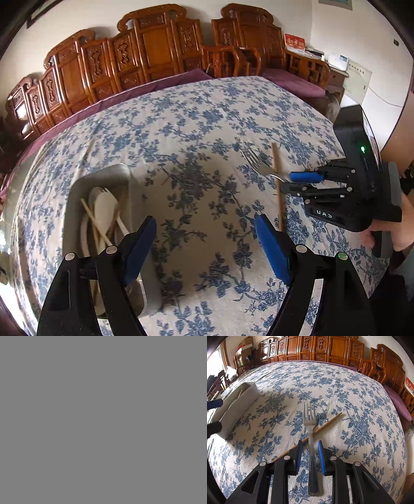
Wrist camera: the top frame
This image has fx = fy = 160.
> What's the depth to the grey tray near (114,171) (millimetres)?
219 mm
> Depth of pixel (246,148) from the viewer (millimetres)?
296 mm
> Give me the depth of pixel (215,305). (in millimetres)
140 mm
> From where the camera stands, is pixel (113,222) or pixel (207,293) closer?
pixel (207,293)
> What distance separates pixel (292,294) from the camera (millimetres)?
44 mm
